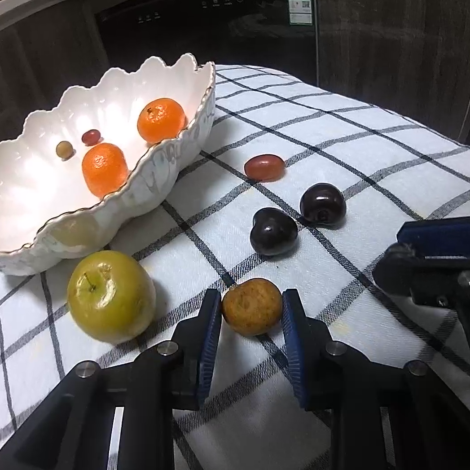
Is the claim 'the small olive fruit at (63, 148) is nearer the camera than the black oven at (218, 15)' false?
no

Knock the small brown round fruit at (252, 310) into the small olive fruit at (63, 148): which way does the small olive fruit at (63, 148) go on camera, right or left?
left

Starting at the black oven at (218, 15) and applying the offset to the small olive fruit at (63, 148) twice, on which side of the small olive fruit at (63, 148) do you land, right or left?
left

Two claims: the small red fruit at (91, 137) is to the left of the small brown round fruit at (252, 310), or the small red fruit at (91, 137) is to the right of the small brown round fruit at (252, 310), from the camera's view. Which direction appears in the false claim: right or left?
right

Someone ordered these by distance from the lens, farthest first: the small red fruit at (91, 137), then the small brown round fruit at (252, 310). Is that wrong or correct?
correct

